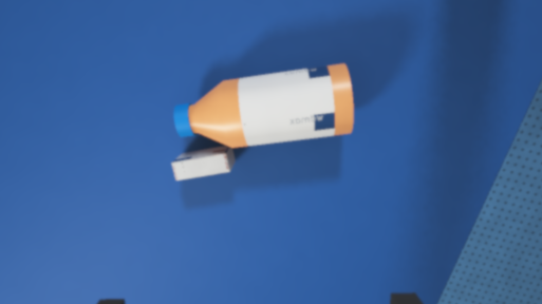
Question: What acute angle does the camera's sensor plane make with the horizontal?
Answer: Approximately 14 degrees

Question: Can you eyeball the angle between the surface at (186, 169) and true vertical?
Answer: Approximately 90 degrees

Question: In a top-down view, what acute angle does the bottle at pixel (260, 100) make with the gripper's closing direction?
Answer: Approximately 7 degrees

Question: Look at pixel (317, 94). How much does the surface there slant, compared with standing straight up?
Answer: Approximately 71 degrees

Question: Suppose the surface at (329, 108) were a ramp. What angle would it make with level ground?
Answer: Approximately 4 degrees

